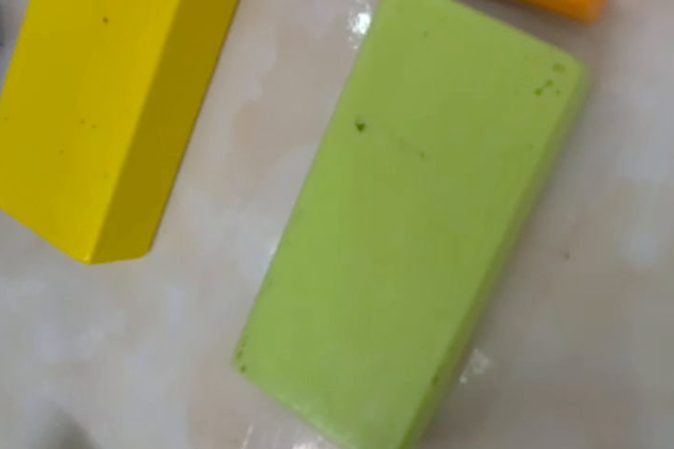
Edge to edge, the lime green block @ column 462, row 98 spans 31 mm.
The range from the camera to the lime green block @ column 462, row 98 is 86 mm.
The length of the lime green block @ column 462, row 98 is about 59 mm.
